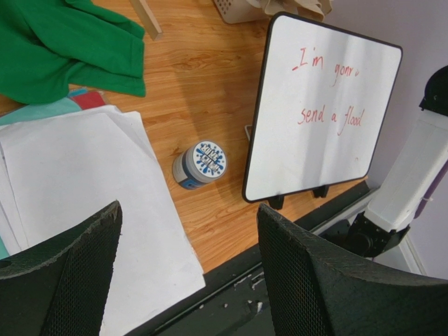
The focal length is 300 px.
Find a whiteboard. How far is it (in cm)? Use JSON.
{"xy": [330, 68], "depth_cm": 52.6}
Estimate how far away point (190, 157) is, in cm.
45.6
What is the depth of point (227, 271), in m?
0.506
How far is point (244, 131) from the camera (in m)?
0.612
